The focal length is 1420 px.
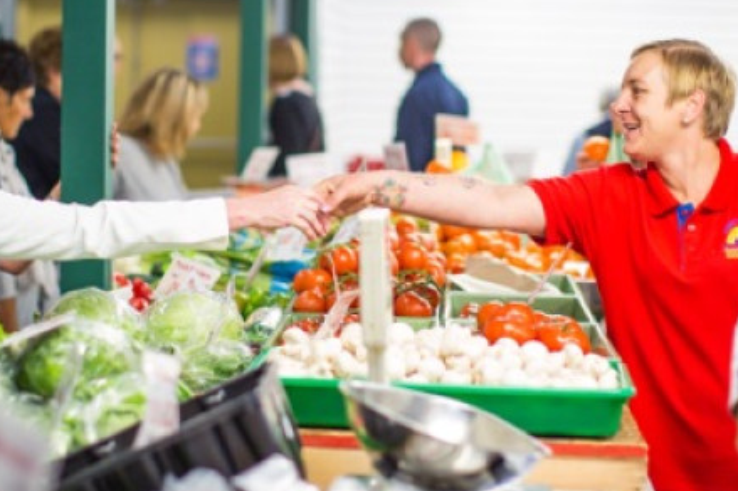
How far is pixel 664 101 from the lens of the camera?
155 inches

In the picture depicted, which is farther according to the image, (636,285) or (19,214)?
(636,285)

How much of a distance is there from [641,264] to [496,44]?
1106 cm

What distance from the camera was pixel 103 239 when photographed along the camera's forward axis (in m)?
3.25

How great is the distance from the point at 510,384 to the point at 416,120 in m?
6.51

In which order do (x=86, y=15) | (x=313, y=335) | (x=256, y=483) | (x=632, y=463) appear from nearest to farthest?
(x=256, y=483) → (x=632, y=463) → (x=313, y=335) → (x=86, y=15)

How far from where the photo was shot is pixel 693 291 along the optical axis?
3805mm

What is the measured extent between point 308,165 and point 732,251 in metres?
3.97

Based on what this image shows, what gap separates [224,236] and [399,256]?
1.45m

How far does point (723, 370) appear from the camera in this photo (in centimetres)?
380

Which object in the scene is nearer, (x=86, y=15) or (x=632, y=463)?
(x=632, y=463)

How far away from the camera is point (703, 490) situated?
381cm

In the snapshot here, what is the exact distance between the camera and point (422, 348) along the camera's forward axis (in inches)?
135

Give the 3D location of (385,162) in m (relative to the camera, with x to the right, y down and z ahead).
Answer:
(0.09, -0.45, 7.75)

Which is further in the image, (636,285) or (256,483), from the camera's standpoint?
(636,285)

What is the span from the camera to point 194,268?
154 inches

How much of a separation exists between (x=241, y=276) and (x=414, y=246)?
75 cm

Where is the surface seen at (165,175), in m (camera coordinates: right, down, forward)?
(-1.07, -0.37, 7.45)

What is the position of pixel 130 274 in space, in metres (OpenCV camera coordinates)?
(-1.00, 0.12, 5.93)

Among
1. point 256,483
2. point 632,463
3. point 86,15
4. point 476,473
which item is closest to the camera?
point 256,483

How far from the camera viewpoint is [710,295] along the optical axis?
12.4 ft

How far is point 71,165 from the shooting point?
470 cm

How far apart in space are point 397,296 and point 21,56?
2530 millimetres
